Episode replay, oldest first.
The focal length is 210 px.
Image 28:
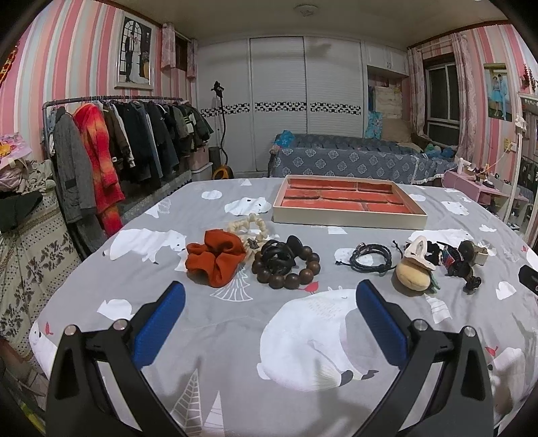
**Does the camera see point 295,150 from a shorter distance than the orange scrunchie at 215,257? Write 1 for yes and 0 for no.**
0

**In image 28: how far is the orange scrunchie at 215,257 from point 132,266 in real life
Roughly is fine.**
0.16 m

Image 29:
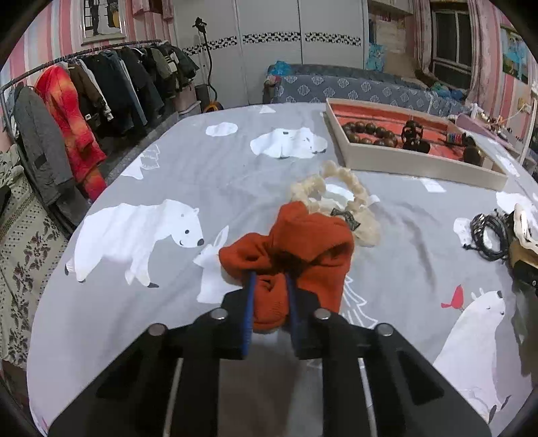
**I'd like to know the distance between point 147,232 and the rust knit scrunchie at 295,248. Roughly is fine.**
0.15 m

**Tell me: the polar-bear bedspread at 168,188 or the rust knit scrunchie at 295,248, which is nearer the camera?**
the rust knit scrunchie

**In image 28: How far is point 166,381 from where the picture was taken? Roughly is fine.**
0.13 m

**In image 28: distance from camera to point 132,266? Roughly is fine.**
0.28 m

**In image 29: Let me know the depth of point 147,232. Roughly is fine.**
0.18 m

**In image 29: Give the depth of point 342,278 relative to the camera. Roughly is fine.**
0.11 m

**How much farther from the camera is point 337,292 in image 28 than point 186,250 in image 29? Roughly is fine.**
0.07 m

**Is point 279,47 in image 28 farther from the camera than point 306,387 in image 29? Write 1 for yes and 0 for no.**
1

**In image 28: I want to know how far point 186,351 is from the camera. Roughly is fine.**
0.16 m

